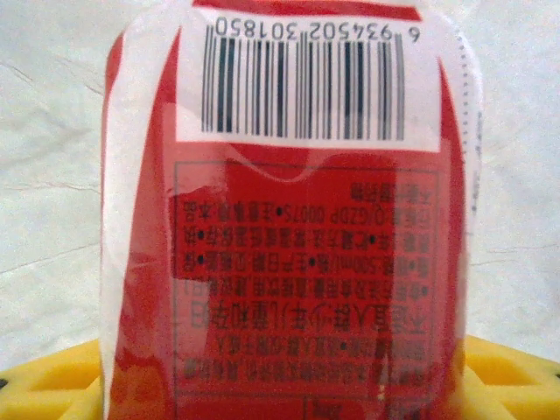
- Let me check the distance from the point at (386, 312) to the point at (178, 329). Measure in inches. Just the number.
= 1.3
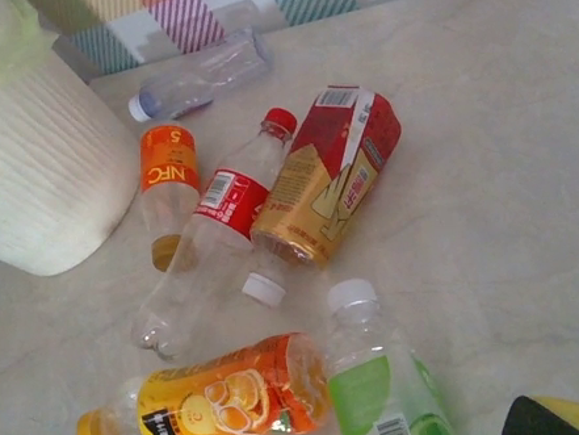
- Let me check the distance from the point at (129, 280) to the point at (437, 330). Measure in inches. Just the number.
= 12.4
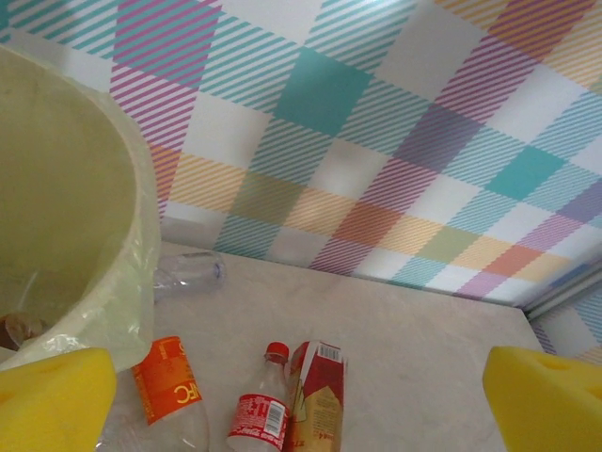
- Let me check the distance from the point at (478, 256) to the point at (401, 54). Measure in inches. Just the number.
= 18.0
